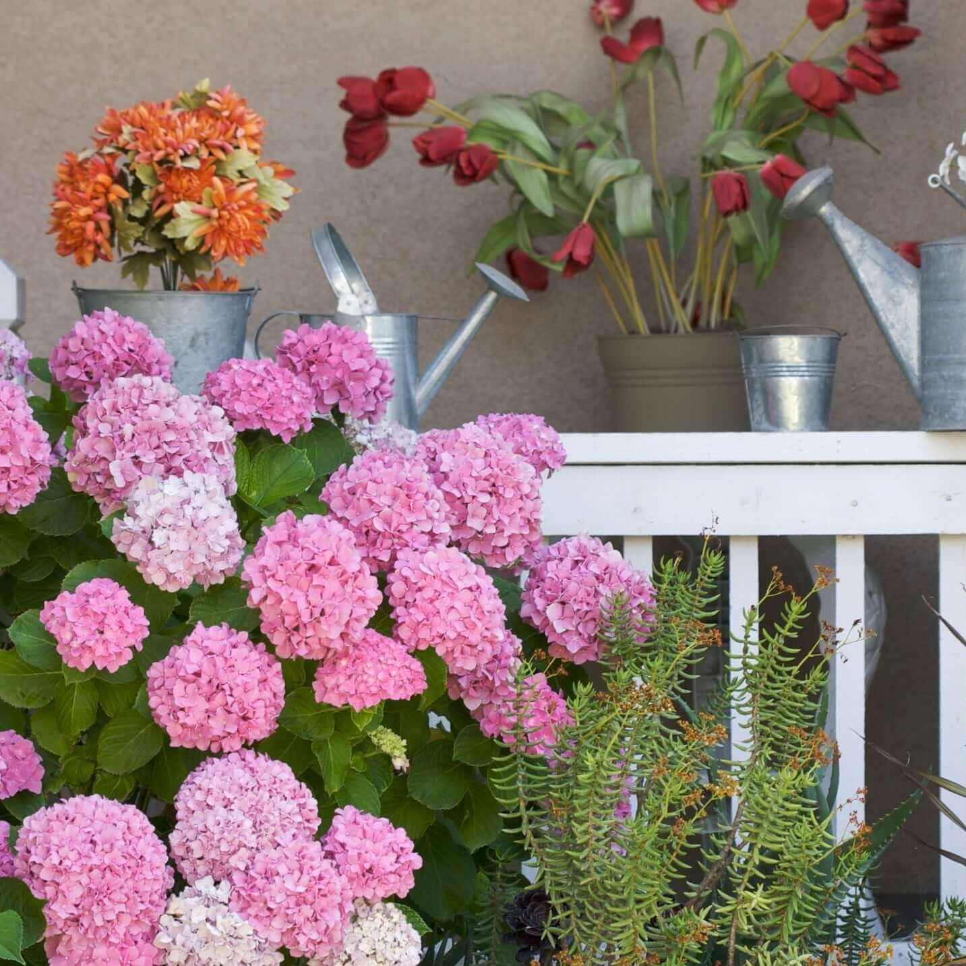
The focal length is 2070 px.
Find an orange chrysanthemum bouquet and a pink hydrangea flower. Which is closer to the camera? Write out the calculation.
Orange chrysanthemum bouquet: at (172, 191), depth ≈ 303.5 cm
Pink hydrangea flower: at (146, 439), depth ≈ 265.0 cm
Compare the depths: 265.0 < 303.5
Closer to the camera: pink hydrangea flower
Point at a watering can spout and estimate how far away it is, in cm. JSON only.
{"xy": [868, 270], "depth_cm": 345.6}
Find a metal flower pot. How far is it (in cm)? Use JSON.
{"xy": [183, 325], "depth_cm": 313.2}
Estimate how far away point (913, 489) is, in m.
3.402
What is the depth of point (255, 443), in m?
2.890
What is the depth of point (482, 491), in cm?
280.0
